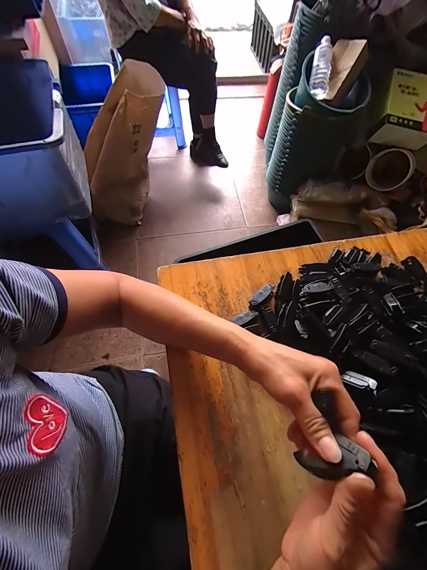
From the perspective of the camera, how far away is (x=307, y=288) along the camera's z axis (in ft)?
1.155

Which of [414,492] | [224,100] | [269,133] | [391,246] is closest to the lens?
[414,492]

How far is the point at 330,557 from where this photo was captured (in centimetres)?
16.9

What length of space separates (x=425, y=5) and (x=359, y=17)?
0.852 ft

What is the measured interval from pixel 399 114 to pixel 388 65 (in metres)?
0.243

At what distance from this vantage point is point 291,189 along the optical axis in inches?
52.08

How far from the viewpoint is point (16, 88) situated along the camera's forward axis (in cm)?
62.5

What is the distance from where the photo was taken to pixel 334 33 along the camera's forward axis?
94.7 cm

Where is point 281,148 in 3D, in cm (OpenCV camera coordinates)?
(31.9, -64.0, 113.5)

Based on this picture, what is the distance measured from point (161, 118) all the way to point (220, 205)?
36.99 inches

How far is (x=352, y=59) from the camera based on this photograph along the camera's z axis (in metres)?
0.895

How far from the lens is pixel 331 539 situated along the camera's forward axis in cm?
17.2

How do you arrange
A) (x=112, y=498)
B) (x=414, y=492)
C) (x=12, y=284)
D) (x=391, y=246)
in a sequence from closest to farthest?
1. (x=12, y=284)
2. (x=414, y=492)
3. (x=112, y=498)
4. (x=391, y=246)

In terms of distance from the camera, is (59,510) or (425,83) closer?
(59,510)

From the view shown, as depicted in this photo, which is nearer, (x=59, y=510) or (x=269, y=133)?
(x=59, y=510)

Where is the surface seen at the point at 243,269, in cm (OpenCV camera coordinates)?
(4.9, -2.6, 39.6)

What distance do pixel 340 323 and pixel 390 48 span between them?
1.387 meters

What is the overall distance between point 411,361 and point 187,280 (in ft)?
1.013

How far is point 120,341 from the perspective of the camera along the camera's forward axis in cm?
105.4

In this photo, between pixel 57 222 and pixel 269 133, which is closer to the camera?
pixel 57 222

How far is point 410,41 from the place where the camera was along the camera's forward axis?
0.969 m

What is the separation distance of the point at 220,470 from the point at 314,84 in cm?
122.3

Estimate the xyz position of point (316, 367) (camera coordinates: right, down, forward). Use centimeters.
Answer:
(9.2, 7.4, 21.8)
